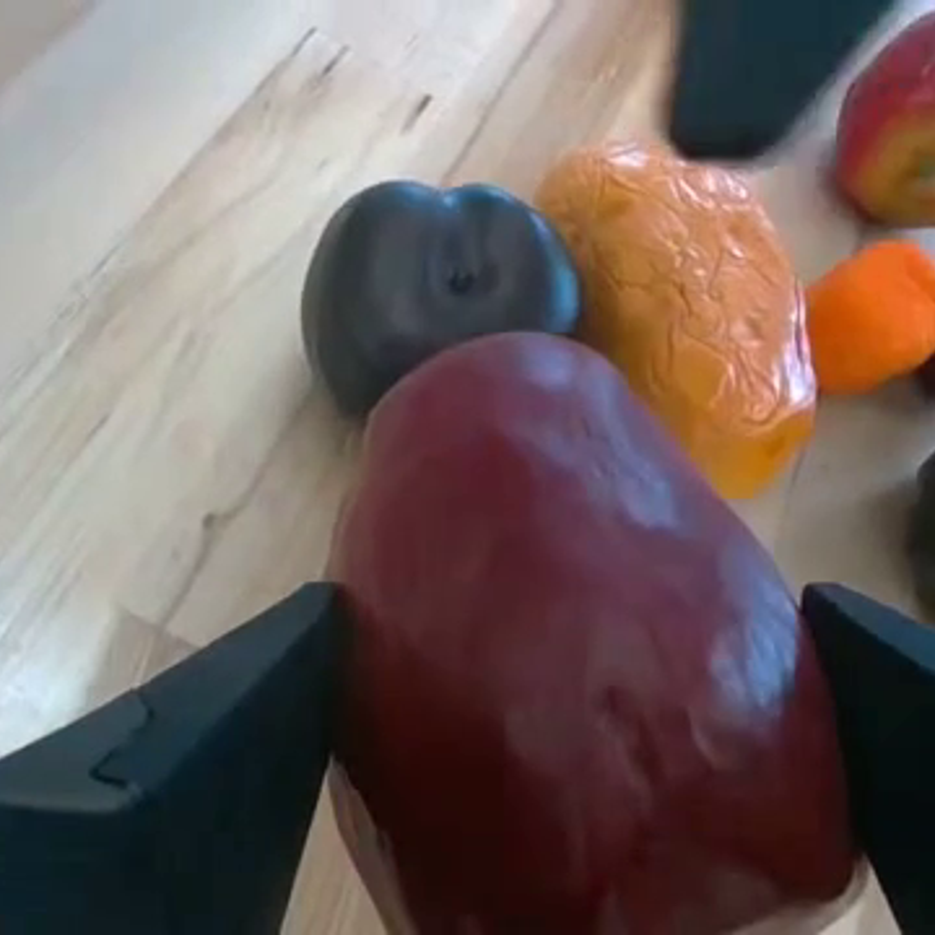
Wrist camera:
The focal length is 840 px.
Prompt: Give the lateral move that would center the gripper on the dark red fruit at (583, 637). Use cm. Positive means right.
Response: -0.3

